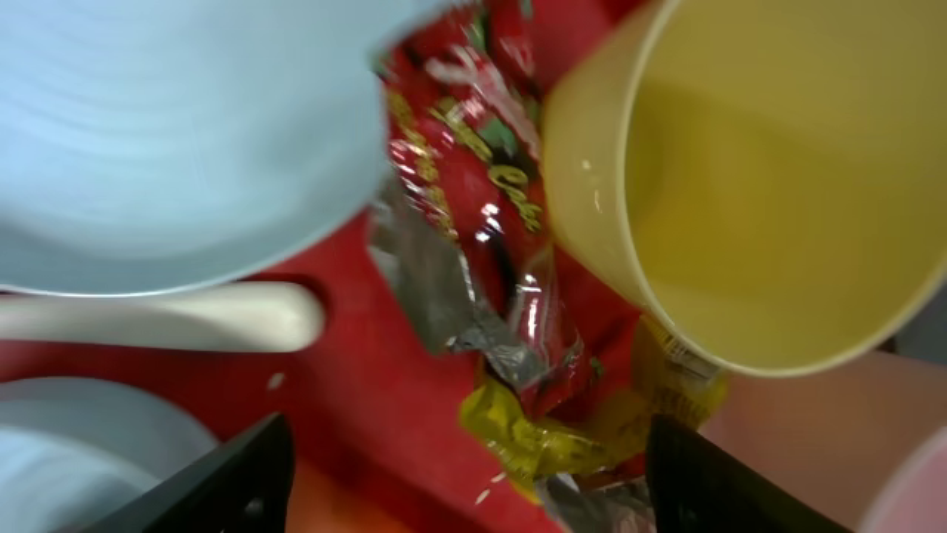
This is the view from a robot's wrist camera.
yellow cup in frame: YES.
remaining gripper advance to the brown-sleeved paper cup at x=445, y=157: No brown-sleeved paper cup in this image.
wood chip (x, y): Not in the image.
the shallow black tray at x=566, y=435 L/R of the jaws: Not visible.
